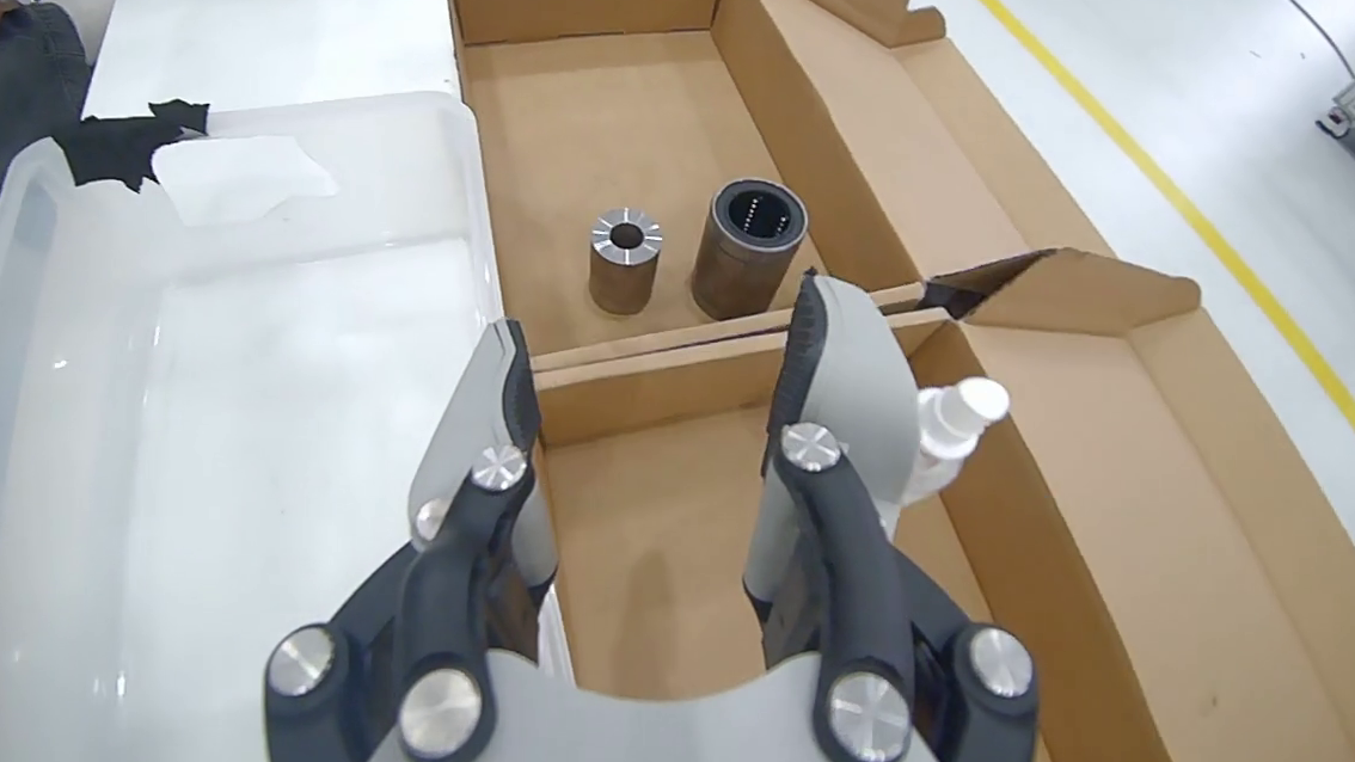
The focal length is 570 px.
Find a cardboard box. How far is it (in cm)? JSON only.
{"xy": [649, 80], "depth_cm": 44.5}
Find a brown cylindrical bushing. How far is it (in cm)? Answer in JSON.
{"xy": [745, 286], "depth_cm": 31.3}
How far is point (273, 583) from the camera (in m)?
0.251
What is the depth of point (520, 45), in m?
0.445
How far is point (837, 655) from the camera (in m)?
0.063
